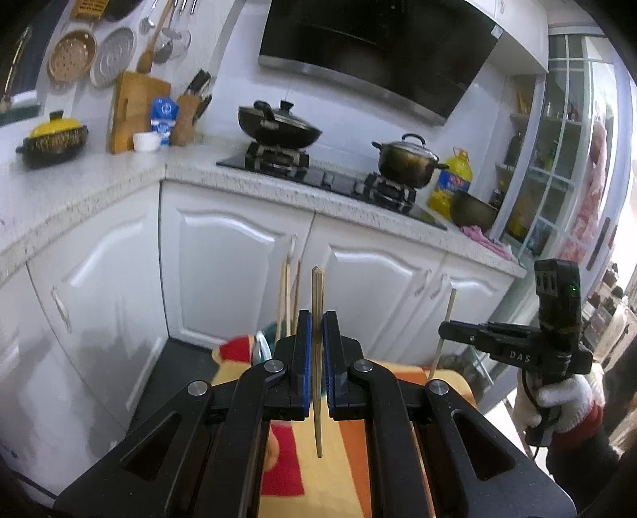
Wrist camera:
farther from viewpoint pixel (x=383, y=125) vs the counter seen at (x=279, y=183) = pixel (x=383, y=125)
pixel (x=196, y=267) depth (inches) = 28
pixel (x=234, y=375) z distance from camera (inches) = 15
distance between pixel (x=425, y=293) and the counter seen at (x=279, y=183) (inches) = 23
